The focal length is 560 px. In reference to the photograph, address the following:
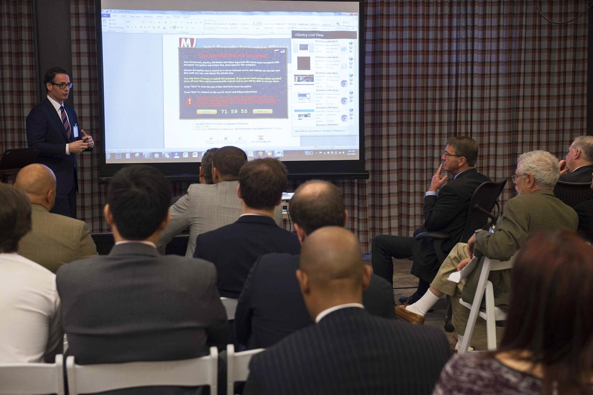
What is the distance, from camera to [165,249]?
3428 millimetres

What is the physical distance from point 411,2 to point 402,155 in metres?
1.42

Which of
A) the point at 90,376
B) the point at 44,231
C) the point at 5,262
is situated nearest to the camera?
the point at 90,376

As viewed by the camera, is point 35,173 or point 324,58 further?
point 324,58

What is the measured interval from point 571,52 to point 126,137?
4244mm

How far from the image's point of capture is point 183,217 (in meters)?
2.66

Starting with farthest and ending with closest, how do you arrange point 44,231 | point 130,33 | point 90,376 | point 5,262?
point 130,33
point 44,231
point 5,262
point 90,376

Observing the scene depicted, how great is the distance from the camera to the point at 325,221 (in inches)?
68.4

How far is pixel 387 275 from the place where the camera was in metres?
3.82

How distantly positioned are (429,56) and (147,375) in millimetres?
4609

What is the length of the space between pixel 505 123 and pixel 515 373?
497 cm

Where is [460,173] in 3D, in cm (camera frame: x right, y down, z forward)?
(103, -15, 352)

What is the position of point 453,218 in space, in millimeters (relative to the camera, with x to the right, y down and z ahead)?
(952, 127, 3396)

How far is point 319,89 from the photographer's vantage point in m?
4.91

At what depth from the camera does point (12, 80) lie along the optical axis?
4.78 meters

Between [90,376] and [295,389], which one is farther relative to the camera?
[90,376]

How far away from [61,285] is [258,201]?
0.81 m

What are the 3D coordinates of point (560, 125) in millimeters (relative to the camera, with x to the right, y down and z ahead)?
(2605, -714, 5523)

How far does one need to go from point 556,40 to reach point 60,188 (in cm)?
469

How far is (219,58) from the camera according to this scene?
478cm

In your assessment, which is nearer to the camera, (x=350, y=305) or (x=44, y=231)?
(x=350, y=305)

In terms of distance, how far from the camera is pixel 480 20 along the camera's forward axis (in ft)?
17.4

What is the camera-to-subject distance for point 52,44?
488 centimetres
